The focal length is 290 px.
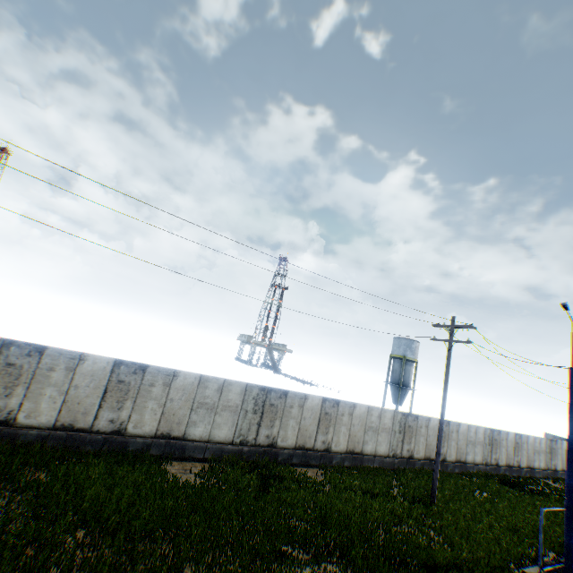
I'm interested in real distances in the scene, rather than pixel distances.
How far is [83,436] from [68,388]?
6.60 ft

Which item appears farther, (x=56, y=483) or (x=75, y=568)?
(x=56, y=483)

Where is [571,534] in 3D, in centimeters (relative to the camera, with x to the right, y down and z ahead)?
(1051, 913, 1056)

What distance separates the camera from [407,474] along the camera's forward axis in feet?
57.9

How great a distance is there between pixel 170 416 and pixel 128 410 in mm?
1765

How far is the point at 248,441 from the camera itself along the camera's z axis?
14.5 meters

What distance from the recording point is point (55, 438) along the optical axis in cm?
1091

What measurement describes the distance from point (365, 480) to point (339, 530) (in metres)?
6.07

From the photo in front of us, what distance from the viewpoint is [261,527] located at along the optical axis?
30.8ft

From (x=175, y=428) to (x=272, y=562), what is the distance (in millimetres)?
6943

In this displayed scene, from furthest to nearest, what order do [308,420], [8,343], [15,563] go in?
1. [308,420]
2. [8,343]
3. [15,563]

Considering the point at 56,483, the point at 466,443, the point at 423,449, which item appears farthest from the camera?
the point at 466,443

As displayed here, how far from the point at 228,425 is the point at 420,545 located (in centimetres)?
890

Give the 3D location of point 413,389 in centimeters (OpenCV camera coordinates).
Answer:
(1997, 1630, 4516)

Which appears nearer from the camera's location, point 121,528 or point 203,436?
point 121,528

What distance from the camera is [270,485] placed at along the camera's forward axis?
39.3 feet

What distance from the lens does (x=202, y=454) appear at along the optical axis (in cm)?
1336

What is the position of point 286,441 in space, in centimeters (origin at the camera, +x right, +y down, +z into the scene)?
(2, 839, 1547)

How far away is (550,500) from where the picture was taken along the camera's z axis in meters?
19.9

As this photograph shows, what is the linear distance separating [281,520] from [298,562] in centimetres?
185

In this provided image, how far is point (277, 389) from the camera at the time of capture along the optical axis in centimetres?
1547

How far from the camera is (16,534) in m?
6.84

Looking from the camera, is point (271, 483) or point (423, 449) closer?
point (271, 483)
